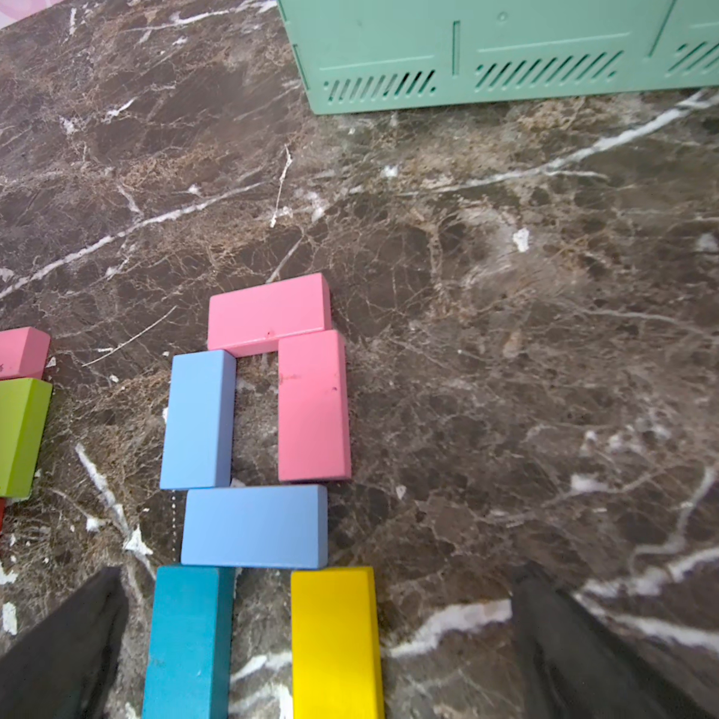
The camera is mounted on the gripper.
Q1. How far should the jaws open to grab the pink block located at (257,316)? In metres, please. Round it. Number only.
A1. 0.03

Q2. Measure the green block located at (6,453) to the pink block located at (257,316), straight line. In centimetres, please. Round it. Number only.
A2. 15

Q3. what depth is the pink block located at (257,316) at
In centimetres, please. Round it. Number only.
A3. 20

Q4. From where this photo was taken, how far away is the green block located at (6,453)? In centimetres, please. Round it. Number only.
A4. 22

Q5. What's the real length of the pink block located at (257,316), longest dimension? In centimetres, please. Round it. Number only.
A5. 6

